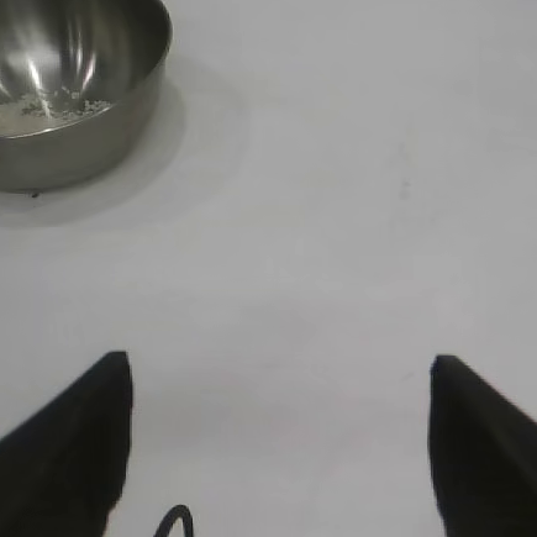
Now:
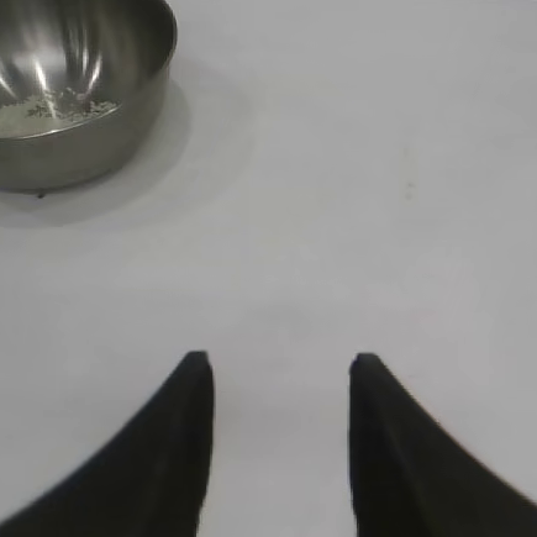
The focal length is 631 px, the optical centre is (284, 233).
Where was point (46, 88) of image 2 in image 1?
[40, 87]
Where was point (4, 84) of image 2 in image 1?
out of view
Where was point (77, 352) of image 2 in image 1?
[70, 352]
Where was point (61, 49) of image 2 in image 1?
[55, 48]
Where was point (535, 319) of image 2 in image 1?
[530, 317]
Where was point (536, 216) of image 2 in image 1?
[531, 215]
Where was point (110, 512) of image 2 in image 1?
on the gripper
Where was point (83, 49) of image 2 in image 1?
[77, 48]
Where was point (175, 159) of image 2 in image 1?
[170, 158]
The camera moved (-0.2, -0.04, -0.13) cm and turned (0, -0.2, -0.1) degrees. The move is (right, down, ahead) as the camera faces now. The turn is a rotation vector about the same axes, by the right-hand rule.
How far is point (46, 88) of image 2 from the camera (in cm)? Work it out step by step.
Match in image 1: (40, 87)
Lens distortion: small
Without the rotation = (40, 87) rotated by (0, 0.2, 0.1) degrees = (43, 87)
Disparity in x = 43 - 46 = -3 px, too small to triangulate
Depth ≈ 54.2 cm
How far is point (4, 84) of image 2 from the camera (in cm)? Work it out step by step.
Match in image 1: out of view, so can't triangulate
Depth ≈ 53.0 cm
